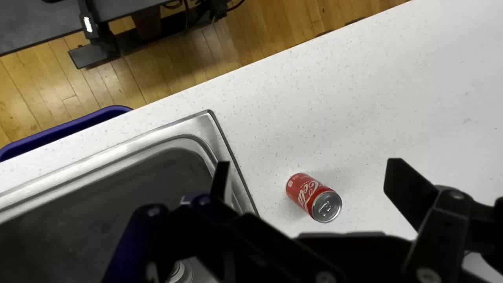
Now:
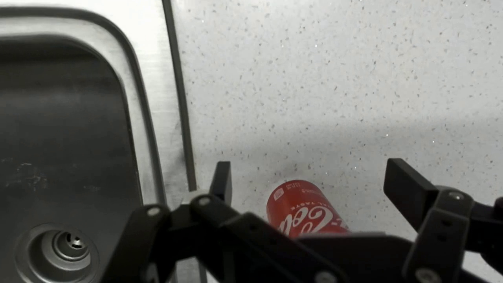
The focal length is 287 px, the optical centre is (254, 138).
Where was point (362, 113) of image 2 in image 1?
[310, 130]
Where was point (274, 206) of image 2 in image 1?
[290, 190]
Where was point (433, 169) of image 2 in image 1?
[350, 143]
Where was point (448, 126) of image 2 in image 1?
[349, 121]
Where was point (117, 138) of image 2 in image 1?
[180, 187]
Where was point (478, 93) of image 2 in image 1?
[356, 102]
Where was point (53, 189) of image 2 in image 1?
hidden
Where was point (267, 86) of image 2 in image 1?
[265, 135]
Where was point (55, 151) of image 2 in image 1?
hidden
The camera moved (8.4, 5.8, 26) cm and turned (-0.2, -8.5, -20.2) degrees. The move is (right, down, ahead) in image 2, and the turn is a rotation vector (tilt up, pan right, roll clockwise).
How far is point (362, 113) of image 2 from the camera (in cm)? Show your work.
Same point in image 1: (310, 130)
Lens distortion: small
Corrected for the turn = (310, 130) rotated by (0.2, 8.5, 20.2) degrees = (354, 157)
Parallax in y = 157 - 113 = 44 px
Pixels from centre = 157 - 138 = 19 px
Depth = (focal length * move down - pixels from centre * move ahead) / parallax = (287 * 5.8 - 19 * 26) / 44 = (1664.6 - 494) / 44 = 1170.6 / 44 = 26.6 cm
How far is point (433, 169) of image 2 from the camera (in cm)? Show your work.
Same point in image 1: (350, 143)
Lens distortion: small
Corrected for the turn = (350, 143) rotated by (0.2, 8.5, 20.2) degrees = (391, 185)
Parallax in x = 391 - 433 = -42 px
Pixels from centre = 391 - 254 = 137 px
Depth = (focal length * move right - pixels from centre * move ahead) / parallax = (287 * 8.4 - 137 * 26) / (-42) = (2410.8 - 3562) / (-42) = -1151.2 / (-42) = 27.4 cm
